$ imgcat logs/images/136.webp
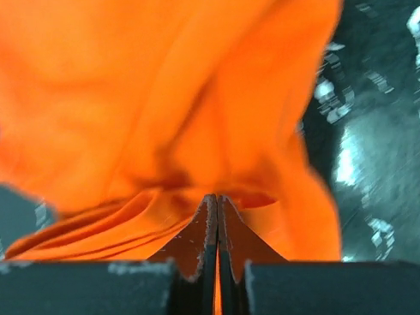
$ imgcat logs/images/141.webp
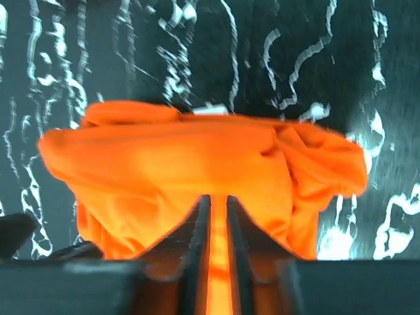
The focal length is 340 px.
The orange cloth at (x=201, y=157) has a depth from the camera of 21 cm.
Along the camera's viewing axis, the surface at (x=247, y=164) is 20 cm out.
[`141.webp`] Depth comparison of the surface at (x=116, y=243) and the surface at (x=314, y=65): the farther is the surface at (x=116, y=243).
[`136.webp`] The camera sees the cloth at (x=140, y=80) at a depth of 17 cm.
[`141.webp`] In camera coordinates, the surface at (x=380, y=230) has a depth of 24 cm.
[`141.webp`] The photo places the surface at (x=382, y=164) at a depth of 23 cm.
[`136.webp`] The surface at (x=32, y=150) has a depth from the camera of 19 cm.
